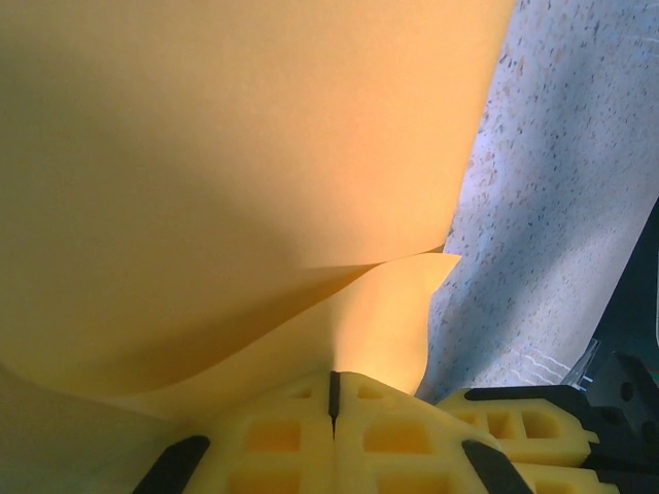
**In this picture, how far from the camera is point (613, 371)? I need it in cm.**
Approx. 14.4 cm.

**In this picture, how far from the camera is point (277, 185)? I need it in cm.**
Approx. 6.1 cm.

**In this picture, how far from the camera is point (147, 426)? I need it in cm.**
Approx. 6.1 cm.

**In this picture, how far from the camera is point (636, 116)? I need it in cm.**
Approx. 21.7 cm.

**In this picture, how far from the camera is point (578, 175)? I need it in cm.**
Approx. 17.9 cm.

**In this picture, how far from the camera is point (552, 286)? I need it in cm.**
Approx. 22.7 cm.

